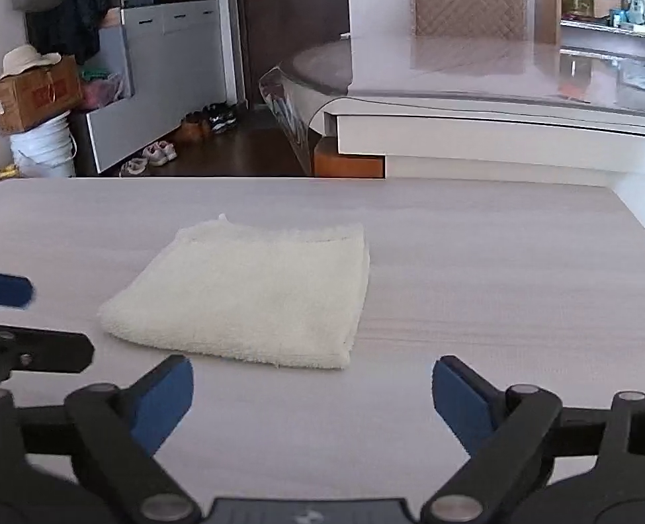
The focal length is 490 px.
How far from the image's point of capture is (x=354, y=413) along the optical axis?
22.8 centimetres

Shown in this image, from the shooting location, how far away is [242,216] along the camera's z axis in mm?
438

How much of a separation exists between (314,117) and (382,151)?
0.268 feet

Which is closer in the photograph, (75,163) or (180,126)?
(75,163)

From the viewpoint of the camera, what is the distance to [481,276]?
0.33 metres

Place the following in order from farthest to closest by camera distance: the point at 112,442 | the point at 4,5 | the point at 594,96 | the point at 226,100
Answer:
the point at 226,100 → the point at 4,5 → the point at 594,96 → the point at 112,442

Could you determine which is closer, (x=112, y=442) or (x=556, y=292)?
(x=112, y=442)

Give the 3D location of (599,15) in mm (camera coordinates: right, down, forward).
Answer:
(1053, -918, 1468)

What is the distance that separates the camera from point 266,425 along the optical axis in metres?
0.22

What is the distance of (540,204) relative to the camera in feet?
1.40

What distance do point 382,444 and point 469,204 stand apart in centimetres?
28.4

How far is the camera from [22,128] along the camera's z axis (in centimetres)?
177.4

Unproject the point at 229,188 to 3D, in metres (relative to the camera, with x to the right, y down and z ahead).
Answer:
(-0.097, -0.076, 0.505)

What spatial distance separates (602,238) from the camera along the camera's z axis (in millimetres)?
364

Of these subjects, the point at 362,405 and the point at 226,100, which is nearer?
the point at 362,405

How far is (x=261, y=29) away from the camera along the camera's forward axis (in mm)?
3385

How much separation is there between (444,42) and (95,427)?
1.02 m

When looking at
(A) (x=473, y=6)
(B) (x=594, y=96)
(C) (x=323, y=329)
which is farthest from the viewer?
(A) (x=473, y=6)

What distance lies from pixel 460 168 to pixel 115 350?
1.214ft

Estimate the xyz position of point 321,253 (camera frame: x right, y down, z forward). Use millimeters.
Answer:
(-1, -6, 339)

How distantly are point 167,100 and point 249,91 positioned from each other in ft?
3.23

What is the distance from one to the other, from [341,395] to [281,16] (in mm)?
3611

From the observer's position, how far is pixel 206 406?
235 mm
